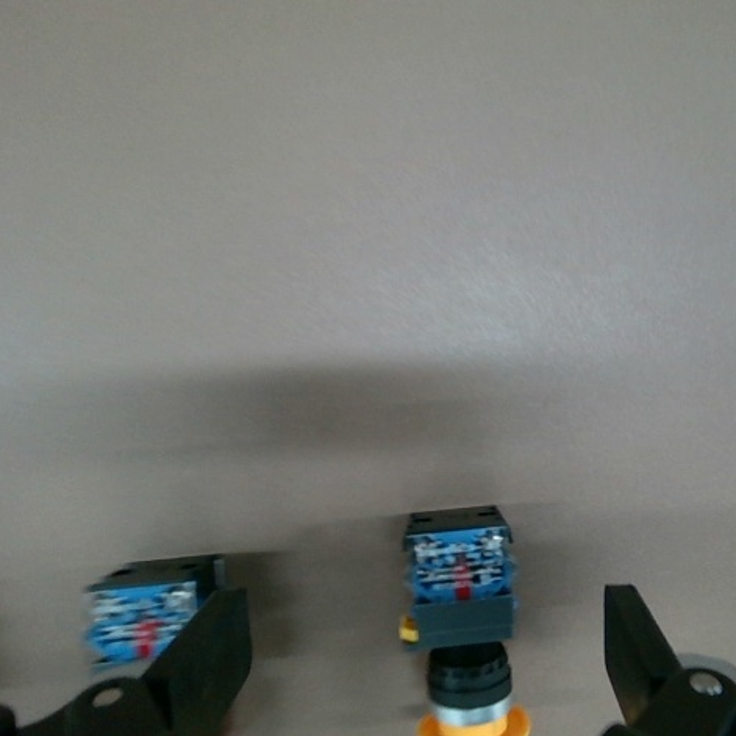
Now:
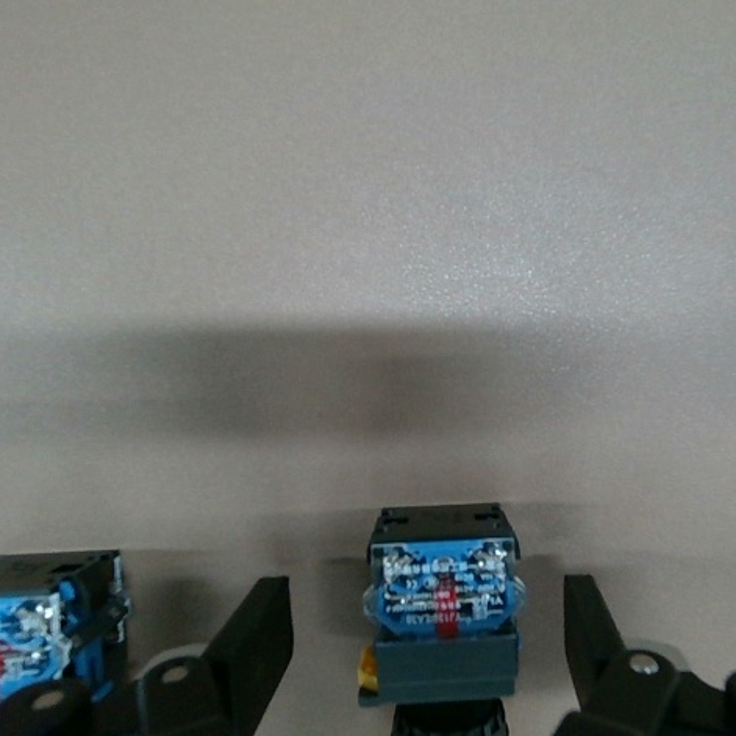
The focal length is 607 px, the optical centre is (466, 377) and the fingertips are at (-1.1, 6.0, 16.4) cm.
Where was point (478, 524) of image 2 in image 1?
[481, 519]
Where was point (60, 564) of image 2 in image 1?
[183, 564]
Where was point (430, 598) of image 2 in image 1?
[450, 572]
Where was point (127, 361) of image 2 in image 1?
[217, 410]
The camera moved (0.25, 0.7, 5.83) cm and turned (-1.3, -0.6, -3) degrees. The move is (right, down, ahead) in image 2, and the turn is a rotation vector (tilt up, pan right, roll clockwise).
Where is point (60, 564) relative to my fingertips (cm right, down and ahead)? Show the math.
In image 1: (183, 564)
Lens distortion: small
With the camera's turn undone = (183, 564) rotated by (1.3, 0.6, 3) degrees = (184, 533)
Parallax in x = 184 - 60 = 124 px
Pixels from centre = 184 - 466 = -282 px
Depth = (focal length * move right - pixels from centre * move ahead) / parallax = (607 * 0.25 - (-282) * 5.83) / 124 = (151.75 - (-1644.06)) / 124 = 1795.81 / 124 = 14.5 cm
Right of the camera ≈ -9.9 cm
Down from the camera ≈ 4.5 cm
Offset = (right, down, depth) - fingertips = (-9.9, 4.5, 14.5) - (-1.1, 6.0, 16.4) = (-8.8, -1.5, -1.9) cm
If I closed now, would that point be between the fingertips? no
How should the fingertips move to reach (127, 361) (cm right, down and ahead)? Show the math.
In image 1: (217, 410)
Lens distortion: small
With the camera's turn undone = (217, 410) rotated by (1.3, 0.6, 3) degrees = (224, 383)
Parallax in x = 224 - 127 = 97 px
Pixels from centre = 224 - 466 = -242 px
Depth = (focal length * move right - pixels from centre * move ahead) / parallax = (607 * 0.25 - (-242) * 5.83) / 97 = (151.75 - (-1410.86)) / 97 = 1562.61 / 97 = 16.1 cm
Right of the camera = (x - centre x) * depth / focal length = (127 - 466) * 16.1 / 607 = -9.0 cm
Down from the camera = (y - centre y) * depth / focal length = (361 - 377) * 16.1 / 607 = -0.4 cm
Offset = (right, down, depth) - fingertips = (-9.0, -0.4, 16.1) - (-1.1, 6.0, 16.4) = (-7.9, -6.4, -0.3) cm
If I closed now, would that point be between the fingertips? no
